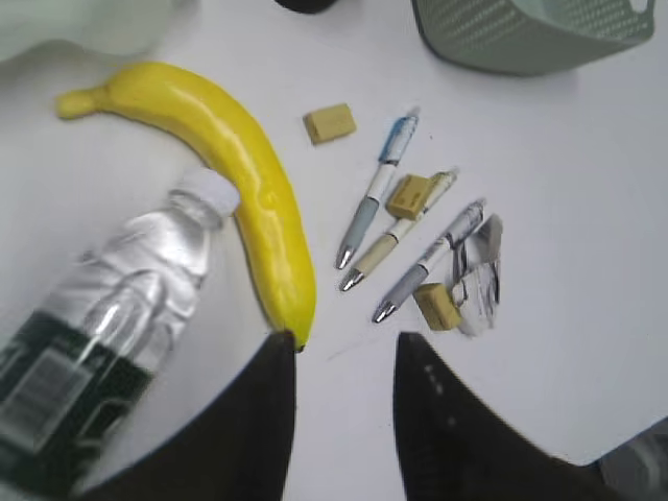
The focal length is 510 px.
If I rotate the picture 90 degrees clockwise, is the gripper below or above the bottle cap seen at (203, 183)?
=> below
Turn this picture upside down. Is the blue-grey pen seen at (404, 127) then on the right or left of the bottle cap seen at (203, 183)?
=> left
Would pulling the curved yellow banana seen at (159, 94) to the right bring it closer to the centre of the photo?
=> yes
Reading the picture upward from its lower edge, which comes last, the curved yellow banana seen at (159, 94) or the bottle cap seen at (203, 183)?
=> the curved yellow banana
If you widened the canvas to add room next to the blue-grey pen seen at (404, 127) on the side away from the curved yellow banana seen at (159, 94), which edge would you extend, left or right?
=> right
